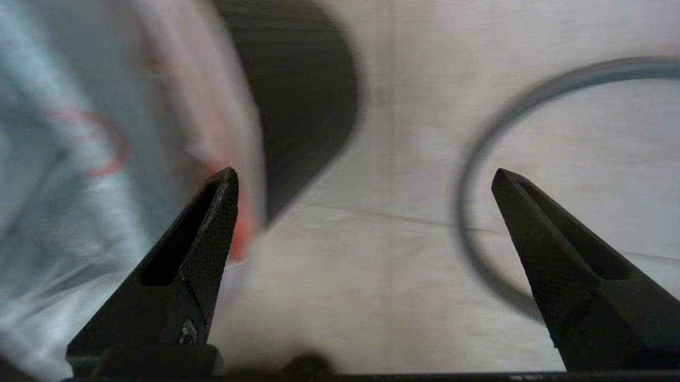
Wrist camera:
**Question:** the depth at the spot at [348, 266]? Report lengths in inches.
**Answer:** 17.2 in

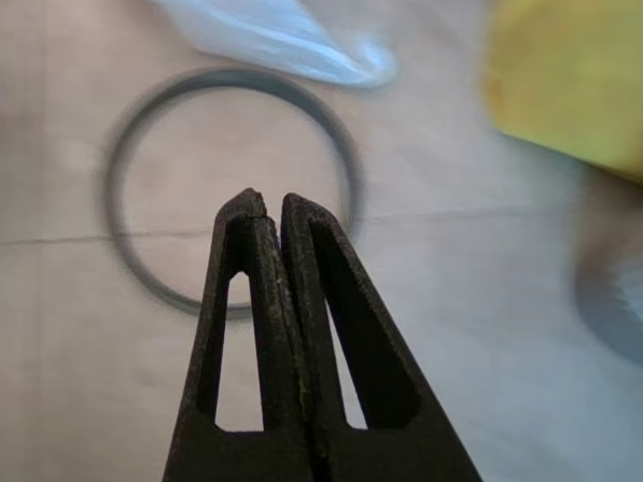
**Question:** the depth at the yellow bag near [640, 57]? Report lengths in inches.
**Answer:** 22.1 in

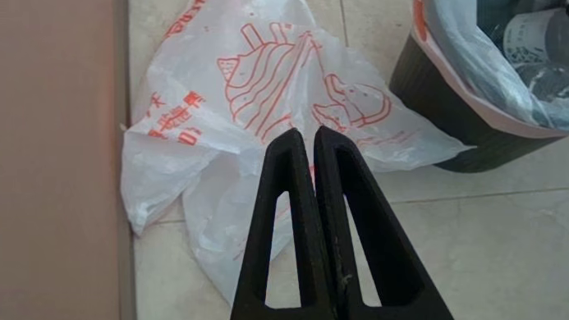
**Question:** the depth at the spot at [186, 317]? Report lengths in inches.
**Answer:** 25.4 in

